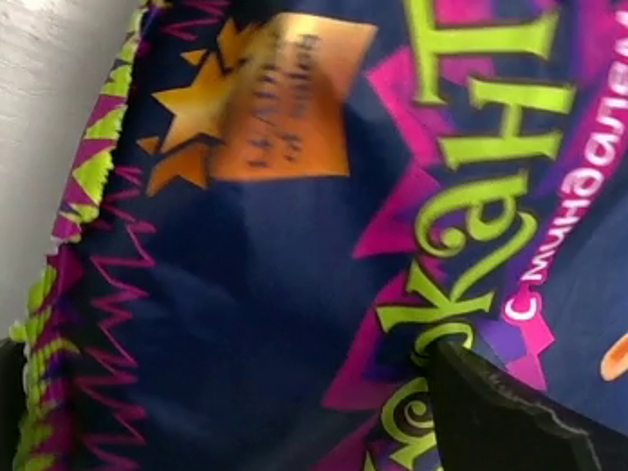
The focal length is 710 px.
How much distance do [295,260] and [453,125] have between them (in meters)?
0.035

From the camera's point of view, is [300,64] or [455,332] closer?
[300,64]

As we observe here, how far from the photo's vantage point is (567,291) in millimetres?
146

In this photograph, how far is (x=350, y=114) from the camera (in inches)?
4.50

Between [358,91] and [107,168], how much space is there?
0.139 feet

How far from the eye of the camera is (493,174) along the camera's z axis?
0.414 ft

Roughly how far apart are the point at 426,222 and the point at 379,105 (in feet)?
0.073

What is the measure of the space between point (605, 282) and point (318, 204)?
7.1cm

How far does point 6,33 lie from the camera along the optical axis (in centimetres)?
13.4

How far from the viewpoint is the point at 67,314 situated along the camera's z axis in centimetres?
11.6

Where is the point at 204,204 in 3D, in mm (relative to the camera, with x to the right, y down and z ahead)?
(-17, -5, 112)

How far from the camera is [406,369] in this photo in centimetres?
13.4

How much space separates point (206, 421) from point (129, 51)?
0.065 meters

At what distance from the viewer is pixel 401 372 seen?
0.134 meters

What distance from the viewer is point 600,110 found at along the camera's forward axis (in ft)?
0.436

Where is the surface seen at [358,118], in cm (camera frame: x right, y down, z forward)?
(0.7, -1.9, 11.5)

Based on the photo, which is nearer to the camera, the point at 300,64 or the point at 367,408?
the point at 300,64

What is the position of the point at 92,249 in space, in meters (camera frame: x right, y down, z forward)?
(-0.036, 0.002, 0.114)

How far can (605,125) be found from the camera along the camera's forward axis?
0.442 feet

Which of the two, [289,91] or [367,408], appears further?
[367,408]

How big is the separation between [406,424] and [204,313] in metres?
0.050
